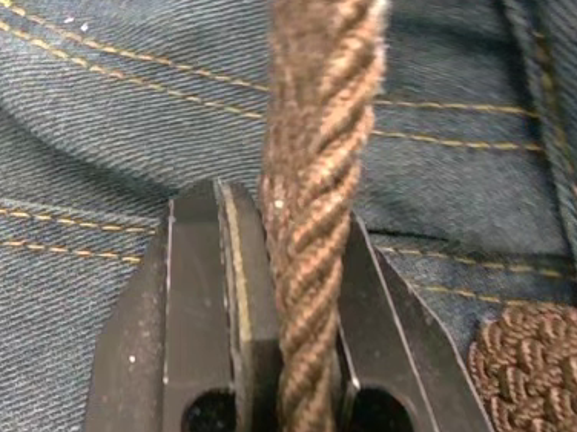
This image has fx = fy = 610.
Q: Tell me whether the point at 39,281 is closer to the camera than the point at 332,285.
A: No.
Q: Need depth of the point at 215,150 from the camera. Use metres.
A: 0.098 m.
Q: depth of the point at 307,236
Use metres.
A: 0.062 m.
Q: please estimate depth for the point at 207,51
Use metres.
A: 0.100 m.
Q: Estimate the camera's range to the point at 502,409. Use metres.
A: 0.082 m.
Q: Is the point at 232,169 nearer than 0.06 m to the camera or not?
A: No.
